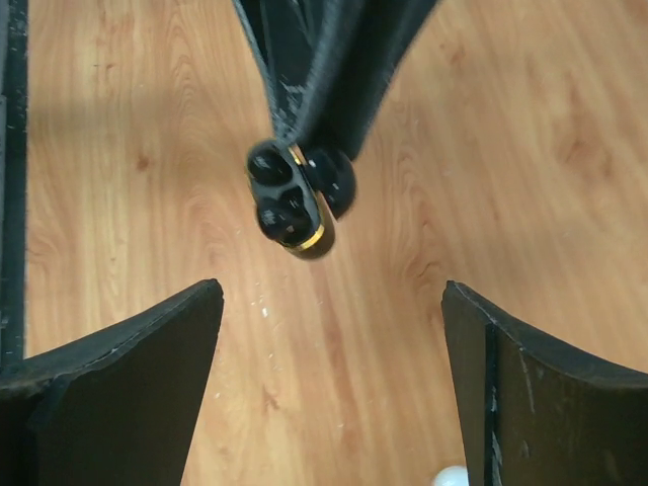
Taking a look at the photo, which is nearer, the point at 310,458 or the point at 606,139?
the point at 310,458

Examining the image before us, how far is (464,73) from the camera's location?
1.510 feet

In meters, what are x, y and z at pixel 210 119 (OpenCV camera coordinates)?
(-0.118, -0.128, 0.457)

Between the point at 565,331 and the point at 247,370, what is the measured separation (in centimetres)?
28.0

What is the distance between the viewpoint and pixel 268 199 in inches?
6.44

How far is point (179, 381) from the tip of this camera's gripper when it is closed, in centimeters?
5.6

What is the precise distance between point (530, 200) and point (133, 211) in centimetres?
38.5

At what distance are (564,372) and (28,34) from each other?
63.0cm

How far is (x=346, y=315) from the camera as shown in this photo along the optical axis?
387mm

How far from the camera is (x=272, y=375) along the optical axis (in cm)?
37.4

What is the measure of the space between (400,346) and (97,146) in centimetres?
36.1

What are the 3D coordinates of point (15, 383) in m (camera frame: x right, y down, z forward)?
(-0.045, 0.020, 0.065)

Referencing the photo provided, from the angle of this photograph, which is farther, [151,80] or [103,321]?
[151,80]

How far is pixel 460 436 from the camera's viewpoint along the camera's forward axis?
35.1 cm

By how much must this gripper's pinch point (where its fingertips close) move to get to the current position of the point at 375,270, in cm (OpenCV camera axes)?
(4.6, 0.8, 24.8)

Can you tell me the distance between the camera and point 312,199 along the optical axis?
0.159m

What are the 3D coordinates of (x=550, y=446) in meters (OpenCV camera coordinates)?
(0.036, 0.032, 0.066)

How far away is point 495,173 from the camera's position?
0.422 meters

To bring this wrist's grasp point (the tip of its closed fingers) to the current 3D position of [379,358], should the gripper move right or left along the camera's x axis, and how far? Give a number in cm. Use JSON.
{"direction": "right", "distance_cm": 4.7}

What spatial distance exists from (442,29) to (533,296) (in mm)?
309

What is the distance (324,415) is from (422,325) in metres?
0.113

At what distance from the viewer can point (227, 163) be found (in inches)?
17.32

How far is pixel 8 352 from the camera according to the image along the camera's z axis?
0.394m

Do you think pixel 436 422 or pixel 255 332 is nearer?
pixel 436 422

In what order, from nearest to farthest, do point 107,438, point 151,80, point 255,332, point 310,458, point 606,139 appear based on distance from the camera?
point 107,438 < point 310,458 < point 255,332 < point 606,139 < point 151,80

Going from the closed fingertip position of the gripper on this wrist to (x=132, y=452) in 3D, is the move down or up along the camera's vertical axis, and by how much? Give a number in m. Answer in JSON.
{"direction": "down", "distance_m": 0.026}

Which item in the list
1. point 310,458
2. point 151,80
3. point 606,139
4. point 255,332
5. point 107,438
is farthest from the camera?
point 151,80
